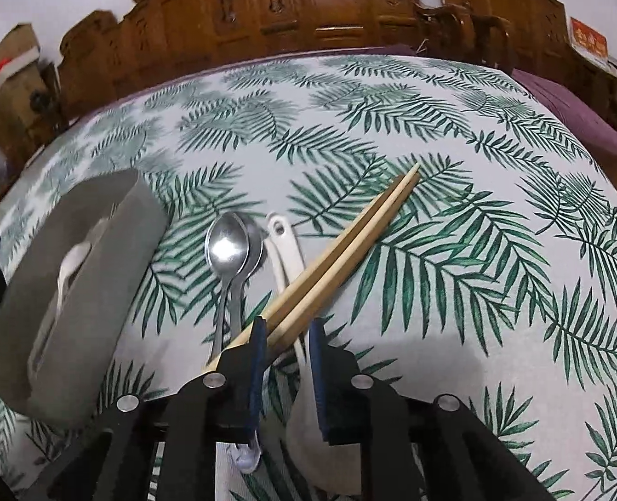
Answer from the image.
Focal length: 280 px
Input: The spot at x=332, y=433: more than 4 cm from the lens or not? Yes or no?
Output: Yes.
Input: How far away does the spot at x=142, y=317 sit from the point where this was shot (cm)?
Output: The spot at x=142, y=317 sits about 16.9 cm away.
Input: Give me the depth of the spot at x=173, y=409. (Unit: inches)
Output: Looks like 2.4 in.
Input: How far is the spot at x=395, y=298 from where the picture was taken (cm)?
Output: It's about 15.9 cm away.
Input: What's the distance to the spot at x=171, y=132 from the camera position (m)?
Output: About 0.358 m from the camera.
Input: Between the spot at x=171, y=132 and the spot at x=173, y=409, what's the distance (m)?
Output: The distance is about 0.403 m.
